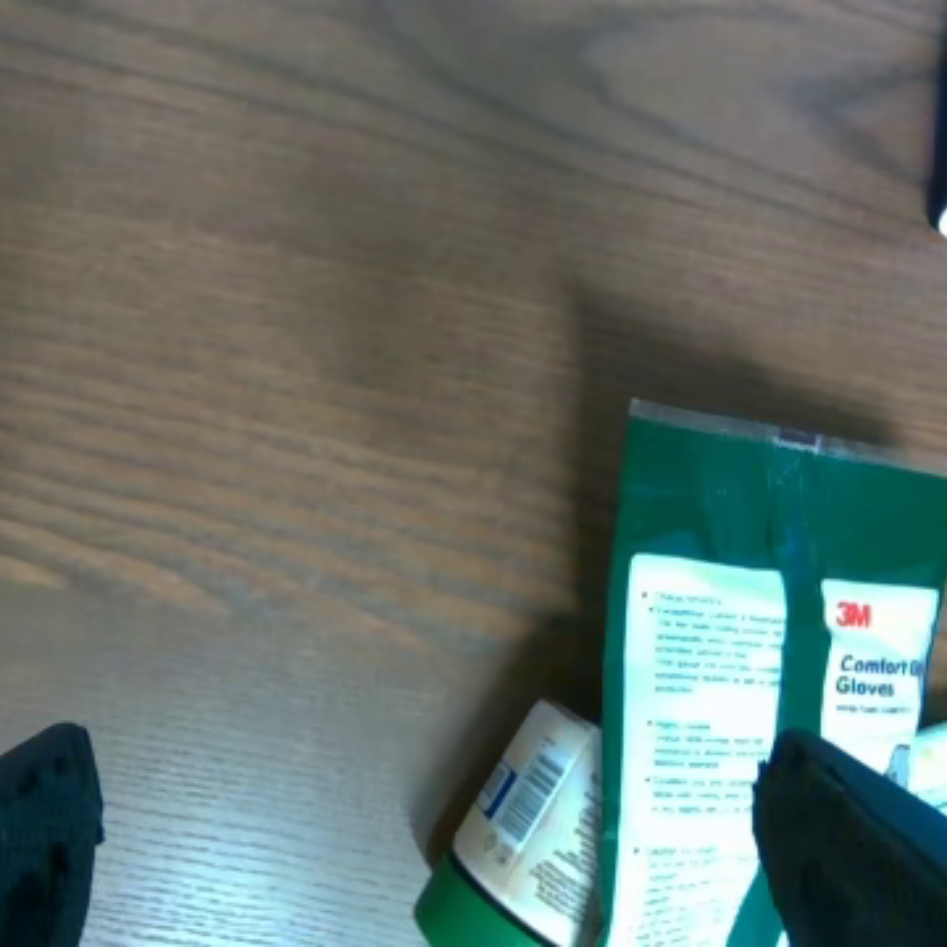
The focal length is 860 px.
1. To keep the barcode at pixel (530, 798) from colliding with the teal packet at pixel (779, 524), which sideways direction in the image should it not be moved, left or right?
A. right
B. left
A.
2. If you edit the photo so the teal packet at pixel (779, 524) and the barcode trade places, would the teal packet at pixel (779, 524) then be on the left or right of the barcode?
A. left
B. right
A.
